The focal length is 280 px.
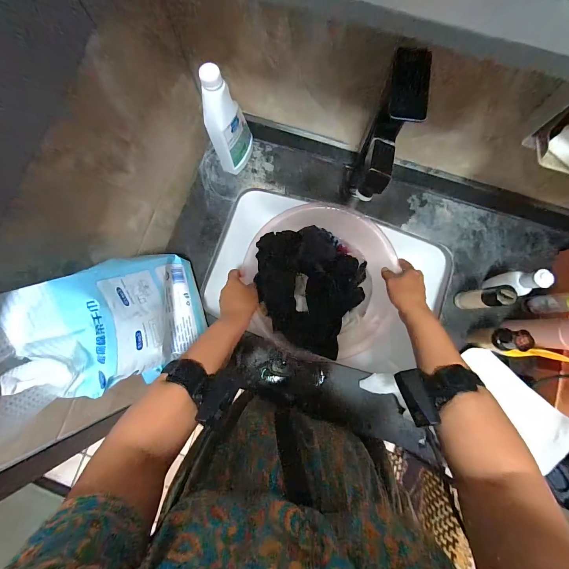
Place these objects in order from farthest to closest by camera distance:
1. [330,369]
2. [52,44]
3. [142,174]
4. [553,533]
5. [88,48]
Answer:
[330,369]
[142,174]
[88,48]
[52,44]
[553,533]

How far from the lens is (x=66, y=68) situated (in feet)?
1.061

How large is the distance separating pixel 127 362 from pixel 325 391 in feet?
1.140

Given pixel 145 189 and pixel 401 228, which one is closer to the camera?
pixel 145 189

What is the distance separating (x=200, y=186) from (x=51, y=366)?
42.3 centimetres

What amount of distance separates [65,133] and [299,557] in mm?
489

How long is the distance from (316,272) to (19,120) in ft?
1.557

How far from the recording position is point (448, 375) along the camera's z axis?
1.223ft

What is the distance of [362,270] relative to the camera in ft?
2.109

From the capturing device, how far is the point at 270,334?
0.560 m

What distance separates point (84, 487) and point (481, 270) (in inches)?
27.36

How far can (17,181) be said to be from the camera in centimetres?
28.1

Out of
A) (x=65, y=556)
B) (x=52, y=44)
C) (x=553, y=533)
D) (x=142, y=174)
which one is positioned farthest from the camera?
(x=142, y=174)

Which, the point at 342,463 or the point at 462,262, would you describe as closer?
the point at 342,463

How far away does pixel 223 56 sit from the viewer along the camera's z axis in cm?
46.5

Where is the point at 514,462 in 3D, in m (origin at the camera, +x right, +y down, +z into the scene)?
(0.240, 0.186, 0.293)

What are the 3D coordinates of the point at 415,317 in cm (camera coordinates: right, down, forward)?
(20.0, 5.0, 42.9)

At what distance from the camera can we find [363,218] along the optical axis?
586mm

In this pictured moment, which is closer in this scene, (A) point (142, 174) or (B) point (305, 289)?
(A) point (142, 174)

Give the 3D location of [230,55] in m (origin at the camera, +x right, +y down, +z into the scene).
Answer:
(-0.089, -0.376, 0.461)

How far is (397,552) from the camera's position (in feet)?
0.744

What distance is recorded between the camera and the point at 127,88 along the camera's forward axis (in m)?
0.406

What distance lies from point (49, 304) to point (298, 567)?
1.079ft
